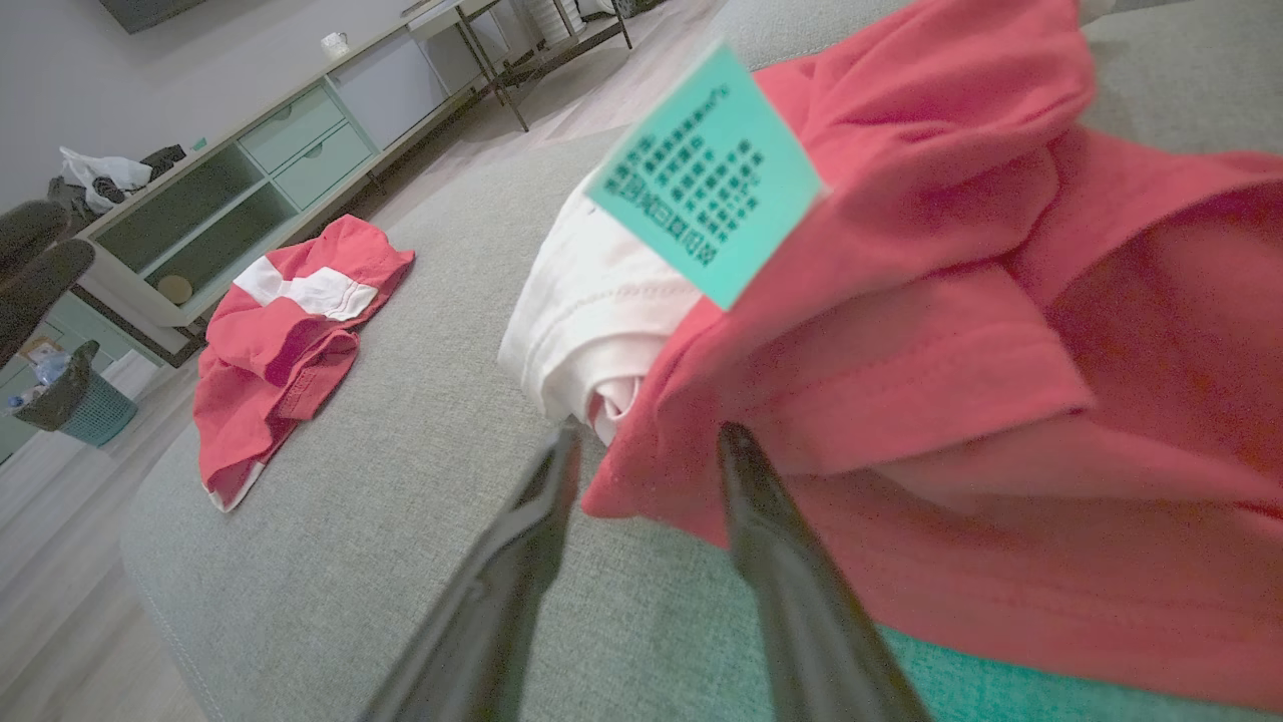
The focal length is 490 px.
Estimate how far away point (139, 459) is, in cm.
140.3
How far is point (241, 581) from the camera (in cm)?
23.2
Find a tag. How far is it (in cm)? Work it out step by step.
Pixel: (707, 201)
Edges: (654, 250), (772, 106)
Apparent size = √((772 - 654)² + (250 - 106)²) = 186 px
Real size ≈ 2.6 cm
Depth = focal length · real size / apparent size = 490 · 2.6 / 186 = 6.8 cm
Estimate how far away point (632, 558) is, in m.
0.14
